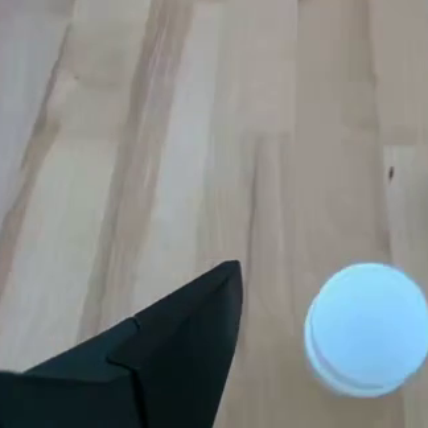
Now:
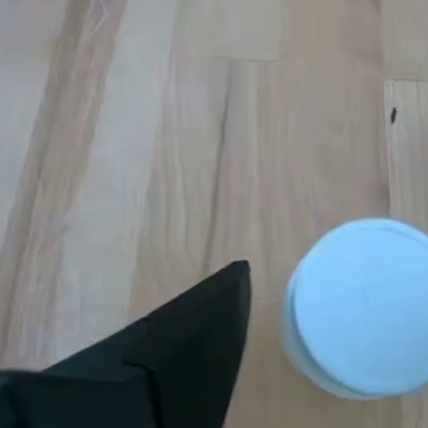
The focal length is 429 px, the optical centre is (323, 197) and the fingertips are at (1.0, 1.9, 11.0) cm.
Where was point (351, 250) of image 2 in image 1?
[348, 286]
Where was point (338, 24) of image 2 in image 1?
[343, 100]
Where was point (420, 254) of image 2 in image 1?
[398, 286]
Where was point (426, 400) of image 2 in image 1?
[422, 401]
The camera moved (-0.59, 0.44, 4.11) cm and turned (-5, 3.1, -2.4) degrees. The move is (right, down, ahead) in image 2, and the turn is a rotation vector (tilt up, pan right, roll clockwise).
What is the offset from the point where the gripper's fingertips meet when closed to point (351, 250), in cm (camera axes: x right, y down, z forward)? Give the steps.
In image 1: (348, 286)
Lens distortion: small
With the camera's turn undone = (348, 286) rotated by (5, -3.1, 2.4) degrees = (322, 248)
Parallax in x = 322 - 351 = -29 px
Pixels from centre = 322 - 323 = -1 px
Depth = (focal length × move right - pixels from centre × move ahead) / parallax = (429 × (-0.59) - (-1) × 4.11) / (-29) = (-253.11 - (-4.11)) / (-29) = -249 / (-29) = 8.6 cm
Right of the camera = (x - centre x) × depth / focal length = (351 - 323) × 8.6 / 429 = 0.6 cm
Down from the camera = (y - centre y) × depth / focal length = (250 - 197) × 8.6 / 429 = 1.1 cm
From the fingertips = (right, down, depth) - fingertips = (0.6, 1.1, 8.6) - (1.0, 1.9, 11.0) = (-0.4, -0.8, -2.4) cm
Would the fingertips close on that exact spot? maybe
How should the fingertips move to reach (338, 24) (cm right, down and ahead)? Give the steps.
In image 1: (343, 100)
Lens distortion: small
With the camera's turn undone = (343, 100) rotated by (5, -3.1, 2.4) degrees = (325, 60)
Parallax in y = 60 - 24 = 36 px
Pixels from centre = 60 - 197 = -137 px
Depth = (focal length × move down - pixels from centre × move ahead) / parallax = (429 × 0.44 - (-137) × 4.11) / 36 = (188.76 - (-563.07)) / 36 = 751.83 / 36 = 20.9 cm
Right of the camera = (x - centre x) × depth / focal length = (338 - 323) × 20.9 / 429 = 0.7 cm
Down from the camera = (y - centre y) × depth / focal length = (24 - 197) × 20.9 / 429 = -8.4 cm
From the fingertips = (right, down, depth) - fingertips = (0.7, -8.4, 20.9) - (1.0, 1.9, 11.0) = (-0.3, -10.3, 9.9) cm
Would the fingertips close on that exact spot? no
